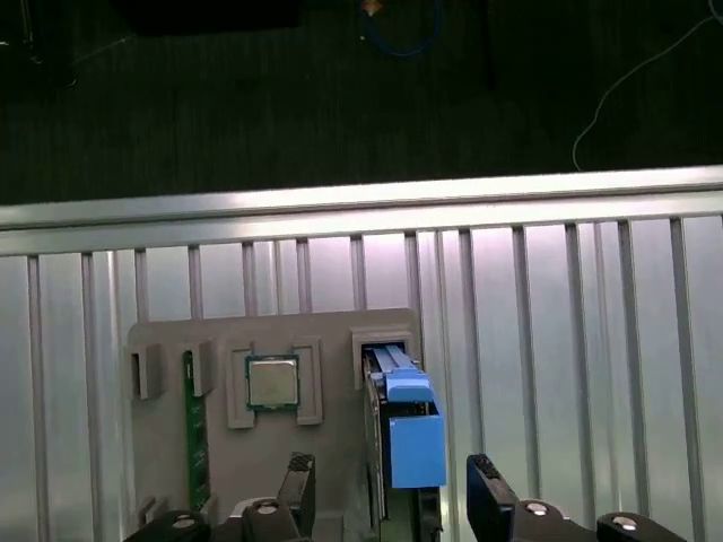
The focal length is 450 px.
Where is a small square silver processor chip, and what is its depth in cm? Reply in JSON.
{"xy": [272, 375], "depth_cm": 30.4}
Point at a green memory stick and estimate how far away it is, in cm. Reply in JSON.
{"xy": [197, 440], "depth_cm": 30.0}
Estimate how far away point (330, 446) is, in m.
0.315
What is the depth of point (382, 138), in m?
1.125
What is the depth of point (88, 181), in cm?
111.8
